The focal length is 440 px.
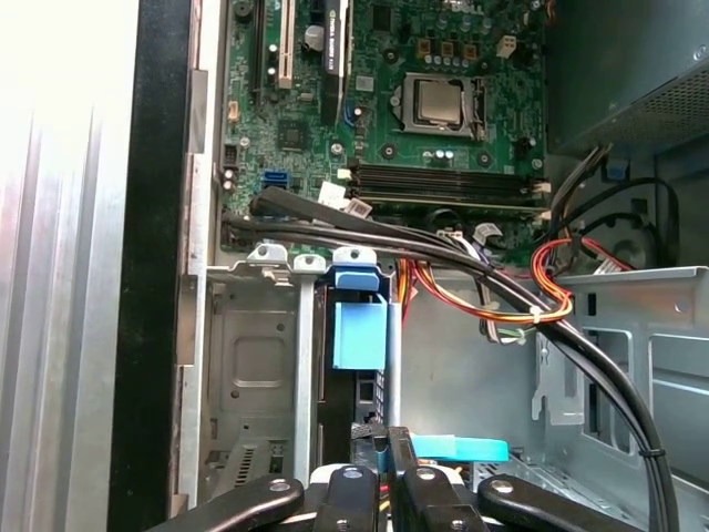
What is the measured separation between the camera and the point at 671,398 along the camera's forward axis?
242 mm

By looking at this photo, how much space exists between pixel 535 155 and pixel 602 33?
0.089 metres

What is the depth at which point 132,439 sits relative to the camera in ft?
0.468

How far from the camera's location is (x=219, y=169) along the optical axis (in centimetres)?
30.5

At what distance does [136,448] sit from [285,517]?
73mm

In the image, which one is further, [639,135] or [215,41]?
[639,135]

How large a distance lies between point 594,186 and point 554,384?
0.169 metres

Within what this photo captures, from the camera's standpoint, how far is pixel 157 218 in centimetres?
14.9

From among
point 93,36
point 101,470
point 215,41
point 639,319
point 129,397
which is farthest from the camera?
point 93,36

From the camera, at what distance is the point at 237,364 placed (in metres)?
0.314

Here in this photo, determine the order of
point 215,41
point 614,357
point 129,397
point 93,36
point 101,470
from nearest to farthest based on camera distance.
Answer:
point 129,397 < point 215,41 < point 614,357 < point 101,470 < point 93,36

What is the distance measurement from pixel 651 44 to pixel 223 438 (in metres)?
0.367

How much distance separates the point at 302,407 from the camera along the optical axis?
172mm

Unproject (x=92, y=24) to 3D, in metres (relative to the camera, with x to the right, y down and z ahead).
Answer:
(-0.196, -0.184, 0.322)

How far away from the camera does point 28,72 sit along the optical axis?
1.026 ft

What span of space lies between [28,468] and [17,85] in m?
0.268

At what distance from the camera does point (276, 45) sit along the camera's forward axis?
31.1 cm

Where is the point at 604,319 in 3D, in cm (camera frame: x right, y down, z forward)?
(15.6, 3.0, 27.3)

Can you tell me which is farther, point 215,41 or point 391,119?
point 391,119

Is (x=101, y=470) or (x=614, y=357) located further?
(x=101, y=470)

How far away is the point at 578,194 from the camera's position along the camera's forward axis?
0.346 metres

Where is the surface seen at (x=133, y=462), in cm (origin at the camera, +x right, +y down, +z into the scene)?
(-7.3, 6.3, 14.2)

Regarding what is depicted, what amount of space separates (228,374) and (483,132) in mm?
262
